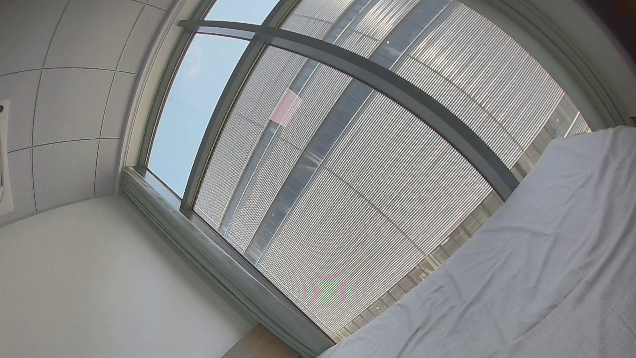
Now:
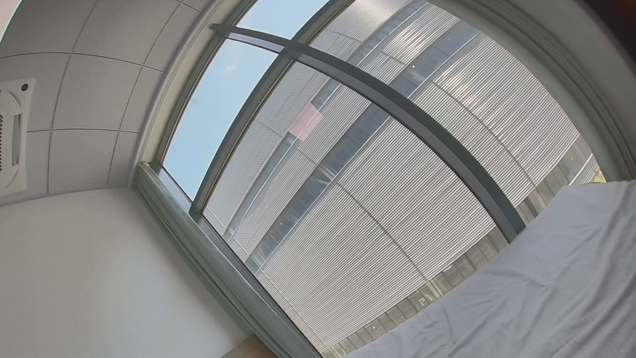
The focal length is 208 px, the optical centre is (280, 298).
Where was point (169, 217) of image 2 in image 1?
[160, 218]
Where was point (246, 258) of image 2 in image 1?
[243, 251]
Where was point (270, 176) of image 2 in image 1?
[257, 163]
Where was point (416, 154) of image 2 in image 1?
[403, 126]
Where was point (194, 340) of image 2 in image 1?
[201, 336]
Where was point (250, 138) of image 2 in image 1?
[233, 128]
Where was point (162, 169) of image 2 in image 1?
[147, 171]
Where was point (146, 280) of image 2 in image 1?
[145, 282]
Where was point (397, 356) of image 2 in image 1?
[407, 324]
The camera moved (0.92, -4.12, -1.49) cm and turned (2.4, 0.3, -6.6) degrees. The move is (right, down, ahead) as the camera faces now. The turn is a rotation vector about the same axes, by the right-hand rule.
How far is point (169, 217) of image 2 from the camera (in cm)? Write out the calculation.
Match in image 1: (160, 218)
Lens distortion: too large to triangulate
Depth: about 160.6 cm
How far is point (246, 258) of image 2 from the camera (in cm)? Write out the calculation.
Match in image 1: (243, 251)
Lens distortion: small
Corrected for the turn = (243, 251) rotated by (-2.4, -0.3, 6.6) degrees = (247, 256)
Parallax in y = 256 - 258 = -2 px, too small to triangulate
Depth: about 161.9 cm
